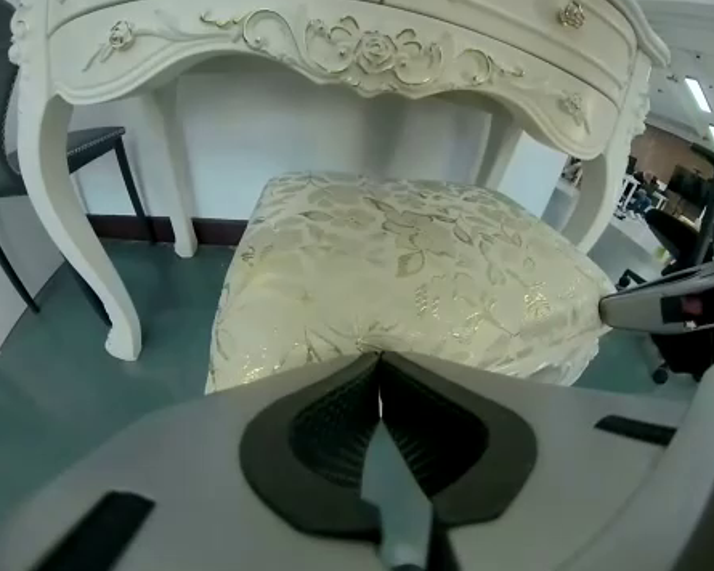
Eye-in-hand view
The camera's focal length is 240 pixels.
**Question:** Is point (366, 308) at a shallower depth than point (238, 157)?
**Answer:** Yes

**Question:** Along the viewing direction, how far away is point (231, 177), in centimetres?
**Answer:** 61.0

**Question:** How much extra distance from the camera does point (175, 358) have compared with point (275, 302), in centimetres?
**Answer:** 37.0

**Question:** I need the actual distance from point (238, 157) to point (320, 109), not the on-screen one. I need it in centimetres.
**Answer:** 26.1

